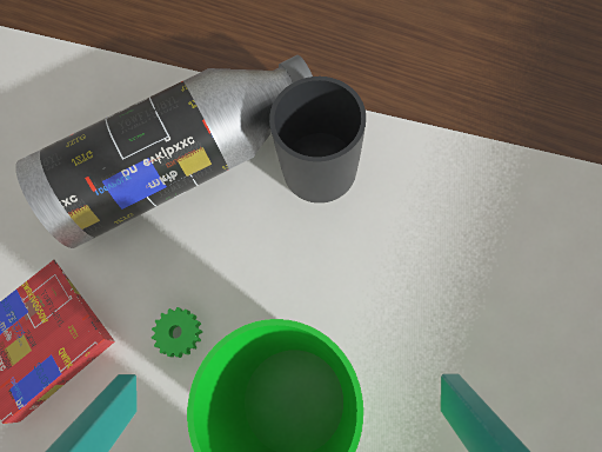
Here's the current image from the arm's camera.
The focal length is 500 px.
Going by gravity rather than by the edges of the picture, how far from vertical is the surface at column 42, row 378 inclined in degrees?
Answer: 77°
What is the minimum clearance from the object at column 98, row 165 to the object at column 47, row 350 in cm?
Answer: 2cm
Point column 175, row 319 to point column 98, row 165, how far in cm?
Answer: 10cm
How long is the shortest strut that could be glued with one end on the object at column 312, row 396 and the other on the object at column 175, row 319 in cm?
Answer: 4cm
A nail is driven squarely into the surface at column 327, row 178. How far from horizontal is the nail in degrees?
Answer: 1°
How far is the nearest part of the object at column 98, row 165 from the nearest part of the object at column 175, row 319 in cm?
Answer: 6cm
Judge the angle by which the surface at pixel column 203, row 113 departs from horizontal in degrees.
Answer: 19°
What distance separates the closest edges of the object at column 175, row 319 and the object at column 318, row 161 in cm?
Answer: 10cm
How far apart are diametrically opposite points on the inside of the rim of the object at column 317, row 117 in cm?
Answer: 5cm
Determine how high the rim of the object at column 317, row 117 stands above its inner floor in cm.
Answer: 6cm
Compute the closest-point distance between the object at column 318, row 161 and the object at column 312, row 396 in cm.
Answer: 9cm
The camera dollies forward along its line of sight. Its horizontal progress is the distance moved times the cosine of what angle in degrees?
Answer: 72°
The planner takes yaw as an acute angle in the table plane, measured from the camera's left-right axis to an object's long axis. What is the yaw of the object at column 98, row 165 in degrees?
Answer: 28°
